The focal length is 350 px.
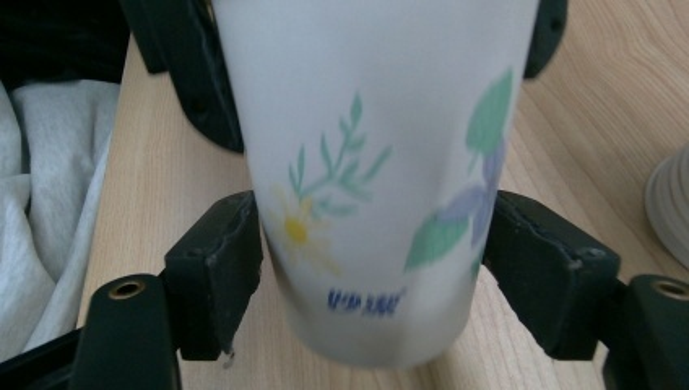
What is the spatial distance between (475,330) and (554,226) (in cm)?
8.2

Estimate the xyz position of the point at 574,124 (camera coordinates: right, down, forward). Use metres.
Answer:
(0.117, -0.036, 0.178)

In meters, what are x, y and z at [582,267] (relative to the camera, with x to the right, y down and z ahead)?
(0.043, 0.013, 0.063)

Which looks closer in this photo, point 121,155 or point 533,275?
point 533,275

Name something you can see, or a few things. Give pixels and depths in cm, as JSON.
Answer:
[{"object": "printed wall", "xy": [369, 174], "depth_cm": 5.8}]

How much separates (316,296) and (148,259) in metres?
0.13

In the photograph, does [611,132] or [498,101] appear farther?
[611,132]

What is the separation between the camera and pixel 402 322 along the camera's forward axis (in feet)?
0.25

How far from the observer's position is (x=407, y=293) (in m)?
0.07

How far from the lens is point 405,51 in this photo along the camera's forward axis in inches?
1.88

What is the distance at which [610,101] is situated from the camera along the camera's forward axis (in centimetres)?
18.2

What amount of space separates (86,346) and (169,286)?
1.6 cm

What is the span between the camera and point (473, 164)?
0.198 feet

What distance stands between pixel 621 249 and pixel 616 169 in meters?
0.04

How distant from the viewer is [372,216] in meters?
0.06

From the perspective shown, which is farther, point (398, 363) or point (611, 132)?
point (611, 132)

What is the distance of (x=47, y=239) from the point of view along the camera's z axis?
181 millimetres

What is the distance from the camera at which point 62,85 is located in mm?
248
